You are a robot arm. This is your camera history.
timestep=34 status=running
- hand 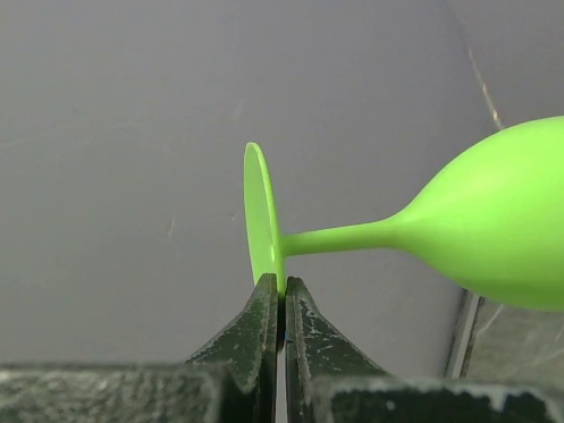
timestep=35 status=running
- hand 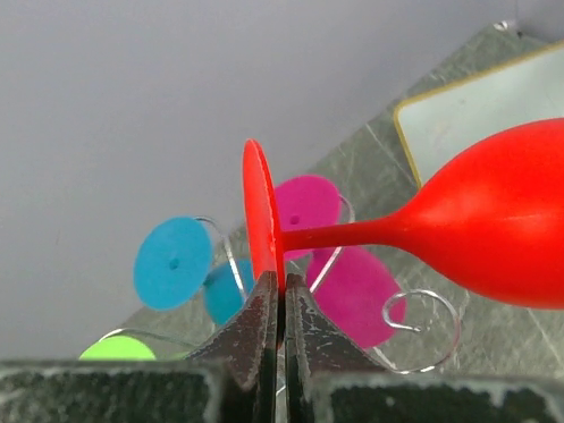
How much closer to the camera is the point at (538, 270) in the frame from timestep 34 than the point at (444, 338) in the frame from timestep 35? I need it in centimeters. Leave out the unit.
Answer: 41.5
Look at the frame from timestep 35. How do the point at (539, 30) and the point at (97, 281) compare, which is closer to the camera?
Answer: point at (97, 281)
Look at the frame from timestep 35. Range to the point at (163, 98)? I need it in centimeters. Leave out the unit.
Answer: 56.2
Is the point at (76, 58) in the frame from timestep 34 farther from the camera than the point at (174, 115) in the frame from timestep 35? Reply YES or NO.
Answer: NO
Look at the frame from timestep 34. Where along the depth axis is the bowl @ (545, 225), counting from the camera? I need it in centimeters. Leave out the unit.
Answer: 14.6
